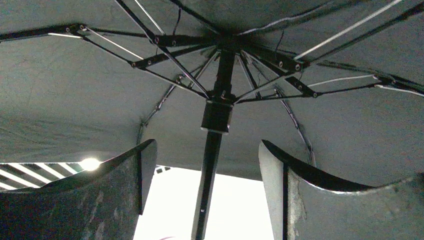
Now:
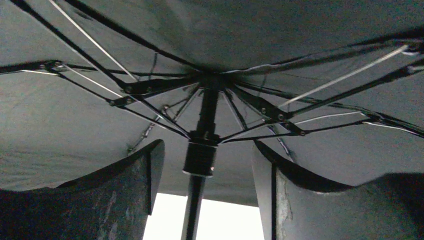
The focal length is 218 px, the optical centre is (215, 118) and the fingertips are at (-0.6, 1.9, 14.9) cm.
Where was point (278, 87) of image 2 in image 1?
[293, 48]
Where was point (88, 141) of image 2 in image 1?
[107, 114]
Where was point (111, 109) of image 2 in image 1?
[128, 78]
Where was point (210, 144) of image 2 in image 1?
[227, 103]
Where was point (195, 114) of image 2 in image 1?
[213, 74]
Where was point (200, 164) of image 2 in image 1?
[217, 121]
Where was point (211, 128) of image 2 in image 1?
[228, 87]
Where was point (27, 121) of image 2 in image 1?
[50, 89]
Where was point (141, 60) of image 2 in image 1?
[164, 21]
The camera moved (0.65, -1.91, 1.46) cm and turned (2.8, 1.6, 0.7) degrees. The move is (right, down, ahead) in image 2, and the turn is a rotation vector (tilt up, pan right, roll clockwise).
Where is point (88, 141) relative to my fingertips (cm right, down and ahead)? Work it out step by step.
Match in image 1: (107, 114)
Lens distortion: small
Without the rotation = (107, 114) rotated by (-2.8, -1.6, -0.7) degrees = (99, 126)
Disparity in y = 126 − 141 = -15 px
Pixels from centre = 126 − 118 = 8 px
Depth = (focal length × move down − pixels from centre × move ahead) ÷ disparity = (218 × (-1.91) − 8 × 1.46) ÷ (-15) = (-416.38 − 11.68) ÷ (-15) = -428.06 ÷ (-15) = 28.5 cm
Right of the camera ≈ -16.8 cm
Down from the camera ≈ 2.9 cm
Offset = (right, down, depth) − fingertips = (-16.8, 2.9, 28.5) − (-0.6, 1.9, 14.9) = (-16.2, 1.0, 13.6) cm
If I closed now, would that point be between the fingertips? no
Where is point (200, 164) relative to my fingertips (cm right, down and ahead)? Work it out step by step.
Match in image 1: (217, 121)
Lens distortion: small
Without the rotation = (217, 121) rotated by (-2.8, -1.6, -0.7) degrees = (211, 132)
Disparity in y = 132 − 164 = -32 px
Pixels from centre = 132 − 118 = 14 px
Depth = (focal length × move down − pixels from centre × move ahead) ÷ disparity = (218 × (-1.91) − 14 × 1.46) ÷ (-32) = (-416.38 − 20.44) ÷ (-32) = -436.82 ÷ (-32) = 13.7 cm
Right of the camera = (x − centre x) × depth ÷ focal length = (200 − 215) × 13.7 ÷ 218 = -0.9 cm
Down from the camera = (y − centre y) × depth ÷ focal length = (164 − 118) × 13.7 ÷ 218 = 2.9 cm
Offset = (right, down, depth) − fingertips = (-0.9, 2.9, 13.7) − (-0.6, 1.9, 14.9) = (-0.3, 1.0, -1.2) cm
If I closed now, would that point be between the fingertips? yes
